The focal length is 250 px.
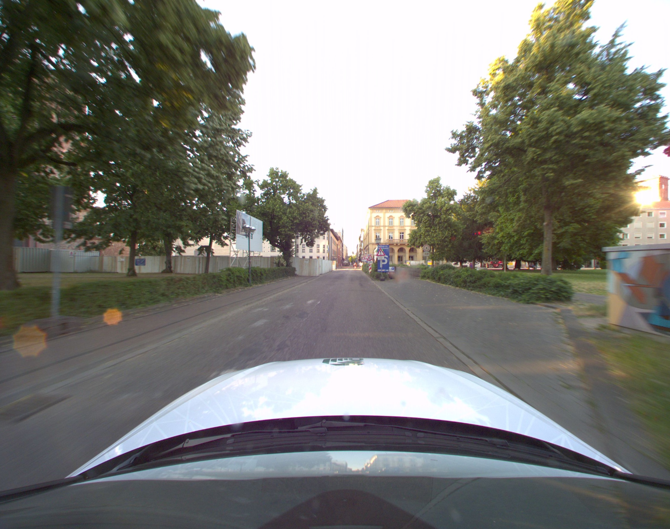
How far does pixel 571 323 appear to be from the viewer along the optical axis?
228 inches

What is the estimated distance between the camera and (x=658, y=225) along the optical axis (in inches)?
2747

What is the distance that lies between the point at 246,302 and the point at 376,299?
17.7 feet

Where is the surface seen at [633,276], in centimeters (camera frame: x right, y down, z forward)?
(560, 25, 478)

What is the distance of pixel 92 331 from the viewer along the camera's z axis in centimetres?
541

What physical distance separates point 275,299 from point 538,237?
2101 centimetres

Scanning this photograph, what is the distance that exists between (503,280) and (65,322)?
14528 millimetres

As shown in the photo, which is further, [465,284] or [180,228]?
[180,228]

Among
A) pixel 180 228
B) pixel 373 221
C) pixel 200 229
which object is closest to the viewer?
pixel 180 228

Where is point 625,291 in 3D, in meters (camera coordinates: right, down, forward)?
(5.61, 0.55, 4.93)

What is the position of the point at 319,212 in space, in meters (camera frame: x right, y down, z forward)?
(-2.03, -5.04, 25.19)

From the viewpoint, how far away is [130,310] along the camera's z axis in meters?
7.33

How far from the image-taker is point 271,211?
74.2 ft

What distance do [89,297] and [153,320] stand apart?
1.63 m

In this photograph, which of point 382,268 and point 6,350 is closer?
point 6,350

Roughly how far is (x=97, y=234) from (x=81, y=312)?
40.7 feet

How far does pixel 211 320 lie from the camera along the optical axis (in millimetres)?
7057

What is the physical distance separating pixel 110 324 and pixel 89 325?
378mm

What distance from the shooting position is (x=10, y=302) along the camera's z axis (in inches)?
191

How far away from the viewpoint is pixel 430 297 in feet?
36.6

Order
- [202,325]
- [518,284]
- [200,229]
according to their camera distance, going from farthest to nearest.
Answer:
1. [200,229]
2. [518,284]
3. [202,325]

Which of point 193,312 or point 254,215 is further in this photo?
point 254,215

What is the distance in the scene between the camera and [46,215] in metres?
12.1
